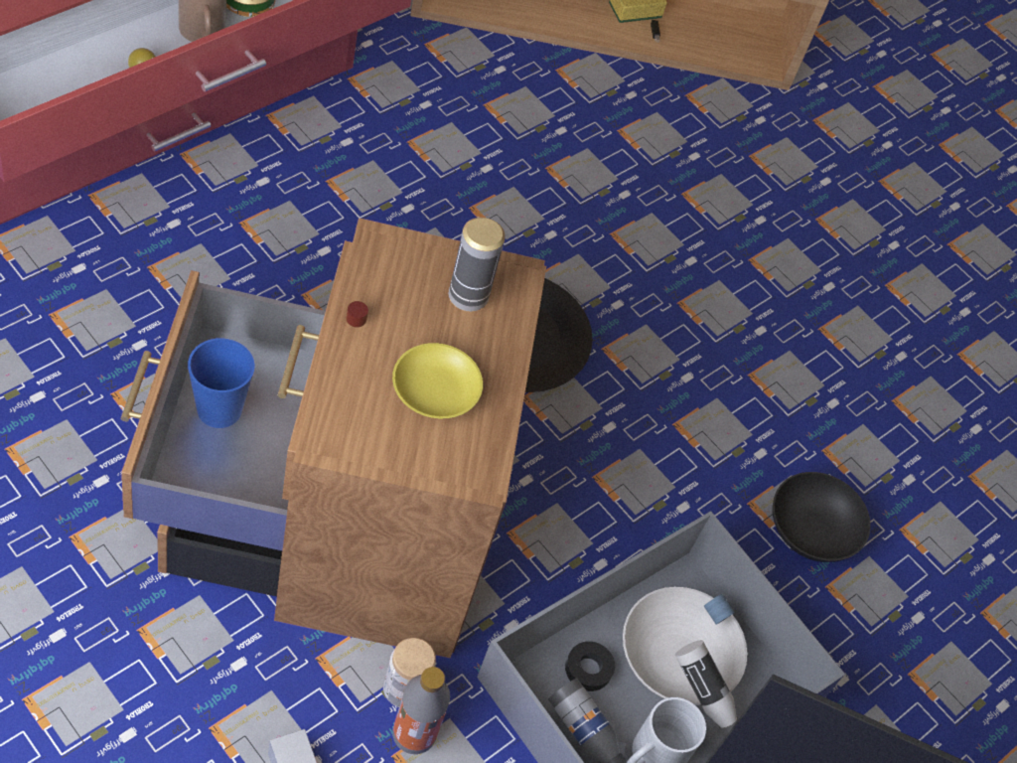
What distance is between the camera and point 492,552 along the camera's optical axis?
235.4cm

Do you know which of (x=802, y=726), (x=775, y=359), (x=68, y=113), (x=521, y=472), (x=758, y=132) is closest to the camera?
(x=802, y=726)

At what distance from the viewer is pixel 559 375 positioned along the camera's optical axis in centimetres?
254.3

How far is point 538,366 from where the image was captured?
8.388 feet

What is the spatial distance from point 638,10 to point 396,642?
138.7cm

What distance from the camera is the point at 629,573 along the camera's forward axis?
7.507 ft

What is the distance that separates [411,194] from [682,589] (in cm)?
85.6

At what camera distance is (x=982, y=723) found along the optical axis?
233.6 cm

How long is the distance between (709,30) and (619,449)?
3.247 feet

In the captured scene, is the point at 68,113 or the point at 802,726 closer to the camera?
the point at 802,726

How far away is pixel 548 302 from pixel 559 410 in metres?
0.208

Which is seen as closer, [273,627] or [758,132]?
[273,627]

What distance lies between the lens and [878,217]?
9.457 feet

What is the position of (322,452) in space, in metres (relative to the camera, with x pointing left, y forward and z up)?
(0.223, 1.896, -0.085)

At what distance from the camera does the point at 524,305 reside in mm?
2075

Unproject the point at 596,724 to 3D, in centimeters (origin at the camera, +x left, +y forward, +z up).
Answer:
(-11.9, 214.5, -46.5)

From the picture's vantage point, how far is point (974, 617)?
243.7cm
